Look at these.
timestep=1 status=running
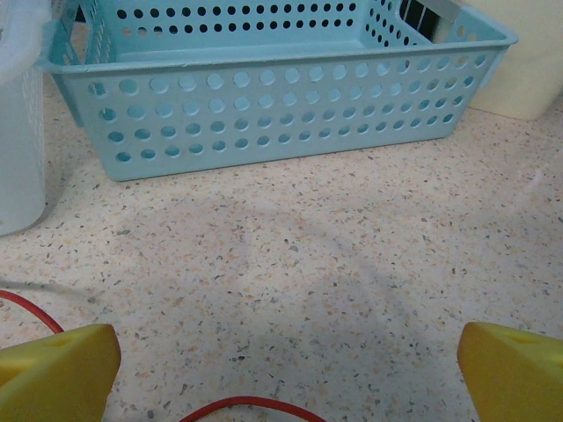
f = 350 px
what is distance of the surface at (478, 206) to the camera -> 238mm
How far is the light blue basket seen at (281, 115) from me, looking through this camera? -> 215mm
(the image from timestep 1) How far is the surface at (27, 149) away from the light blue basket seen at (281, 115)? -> 136mm
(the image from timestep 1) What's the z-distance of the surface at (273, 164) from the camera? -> 251mm
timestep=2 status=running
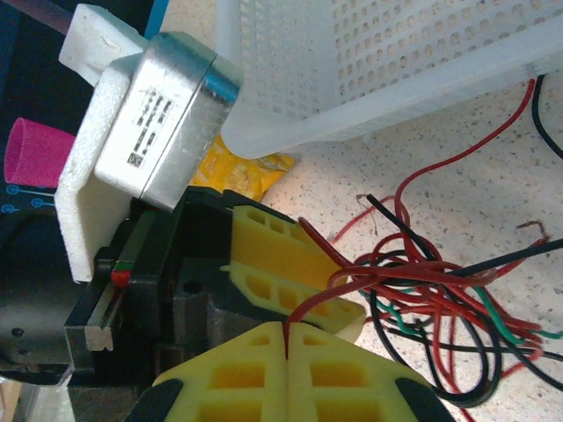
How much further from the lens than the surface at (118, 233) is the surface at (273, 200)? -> 233mm
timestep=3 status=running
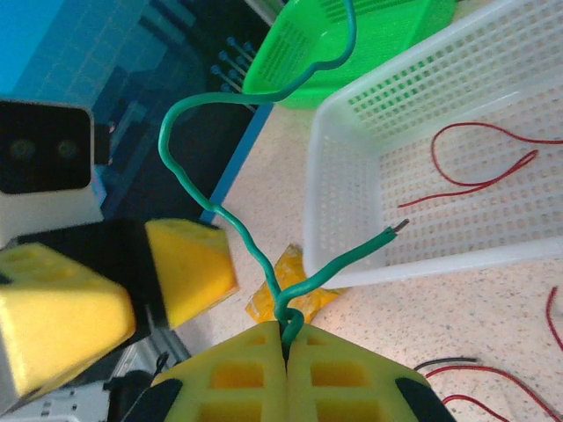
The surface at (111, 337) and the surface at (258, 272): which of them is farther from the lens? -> the surface at (258, 272)
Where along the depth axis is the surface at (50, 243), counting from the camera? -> 157mm
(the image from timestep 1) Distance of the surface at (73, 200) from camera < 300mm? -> yes
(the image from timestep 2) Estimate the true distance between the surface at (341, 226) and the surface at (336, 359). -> 231mm
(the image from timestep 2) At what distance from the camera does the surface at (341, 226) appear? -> 298mm
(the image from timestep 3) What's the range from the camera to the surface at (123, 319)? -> 105mm
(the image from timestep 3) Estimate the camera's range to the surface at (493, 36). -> 353mm
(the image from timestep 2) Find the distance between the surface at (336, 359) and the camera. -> 71mm
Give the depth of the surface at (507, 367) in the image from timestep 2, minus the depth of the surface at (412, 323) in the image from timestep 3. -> -163mm
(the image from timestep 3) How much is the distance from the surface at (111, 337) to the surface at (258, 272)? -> 478mm
